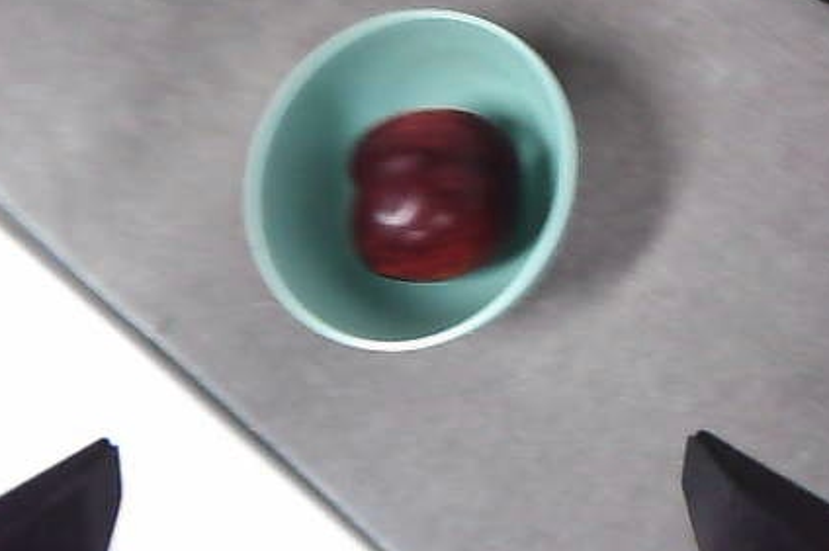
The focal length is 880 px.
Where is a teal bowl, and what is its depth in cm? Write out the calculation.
Location: (421, 59)
Opposite edges: (247, 180), (575, 180)
Apparent span = 575 - 247 = 328 px
Real span ≈ 11.7 cm
Depth = focal length * real span / apparent span = 880 * 11.7 / 328 = 31.4 cm
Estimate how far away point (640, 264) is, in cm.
31.9
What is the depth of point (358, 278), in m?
0.335
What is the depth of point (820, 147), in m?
0.302
